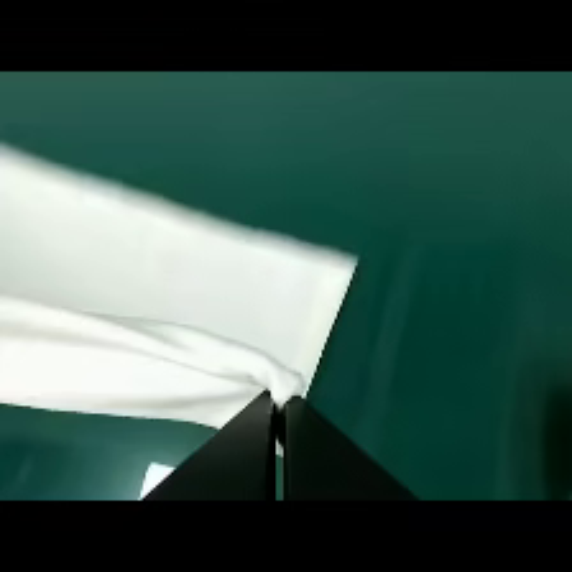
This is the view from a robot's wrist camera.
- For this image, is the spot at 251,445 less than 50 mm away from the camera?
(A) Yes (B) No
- B
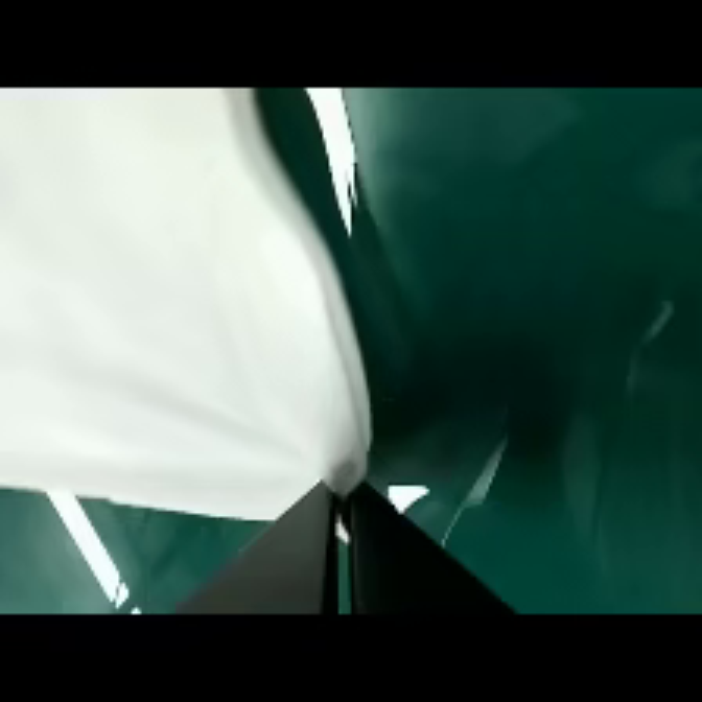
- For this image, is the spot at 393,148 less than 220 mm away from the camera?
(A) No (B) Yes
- B
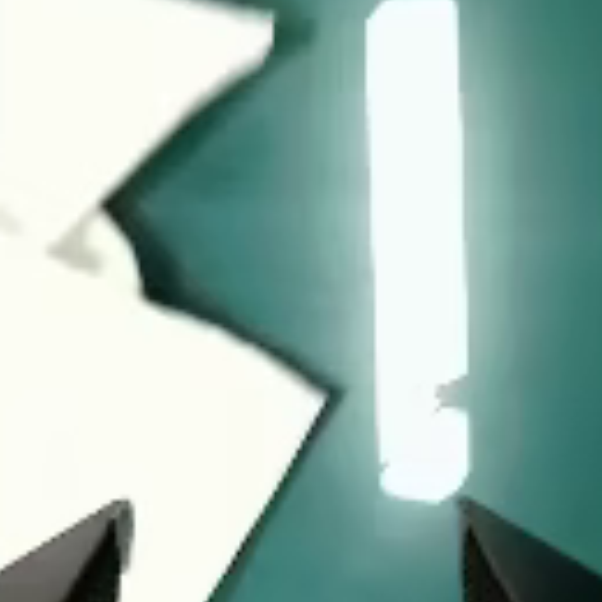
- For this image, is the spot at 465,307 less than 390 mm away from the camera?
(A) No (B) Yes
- B
